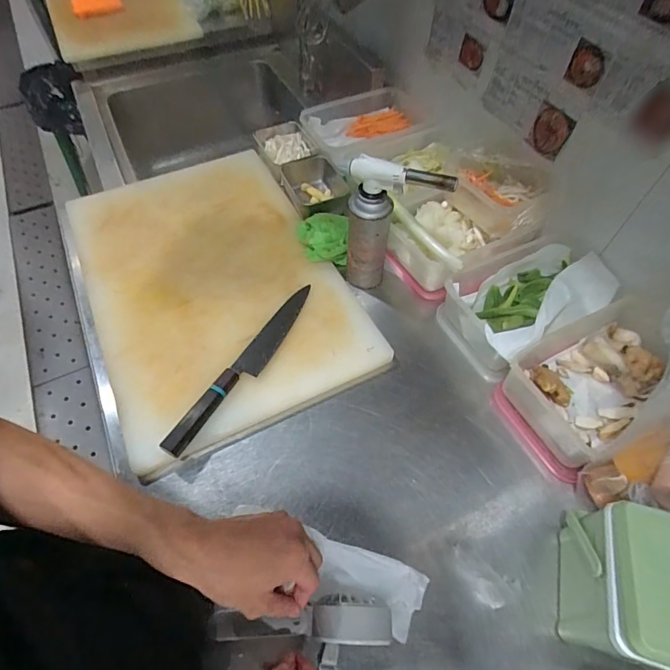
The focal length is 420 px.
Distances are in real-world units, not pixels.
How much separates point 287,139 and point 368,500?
728mm

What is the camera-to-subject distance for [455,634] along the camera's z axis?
0.471m

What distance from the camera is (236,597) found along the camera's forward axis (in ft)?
1.178

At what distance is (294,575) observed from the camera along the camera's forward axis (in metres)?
0.384

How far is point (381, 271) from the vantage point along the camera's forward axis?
744 mm

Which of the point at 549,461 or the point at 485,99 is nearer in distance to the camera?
the point at 549,461

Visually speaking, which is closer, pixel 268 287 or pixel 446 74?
pixel 268 287

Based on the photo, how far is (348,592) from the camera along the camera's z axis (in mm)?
439

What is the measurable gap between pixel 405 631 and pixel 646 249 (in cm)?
62.4

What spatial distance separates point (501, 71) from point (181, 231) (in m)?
0.622

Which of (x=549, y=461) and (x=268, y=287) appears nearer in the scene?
(x=549, y=461)

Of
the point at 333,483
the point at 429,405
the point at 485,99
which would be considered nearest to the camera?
the point at 333,483

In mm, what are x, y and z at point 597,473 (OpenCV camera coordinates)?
(315, 166, 510)

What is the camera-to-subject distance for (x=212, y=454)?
1.887 feet

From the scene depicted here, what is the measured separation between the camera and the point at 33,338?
160.6cm

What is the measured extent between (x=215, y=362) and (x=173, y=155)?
1097 millimetres

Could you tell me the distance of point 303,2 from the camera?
0.908 meters

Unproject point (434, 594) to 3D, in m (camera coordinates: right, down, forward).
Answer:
(0.114, 0.299, 0.488)

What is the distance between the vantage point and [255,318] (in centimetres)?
67.8

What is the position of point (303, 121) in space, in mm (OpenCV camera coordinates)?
(-65, -438, 870)

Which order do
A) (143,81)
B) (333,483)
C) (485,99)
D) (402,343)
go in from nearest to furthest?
(333,483)
(402,343)
(485,99)
(143,81)

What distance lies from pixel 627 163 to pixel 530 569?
1.833 ft

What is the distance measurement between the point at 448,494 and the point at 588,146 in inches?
21.65
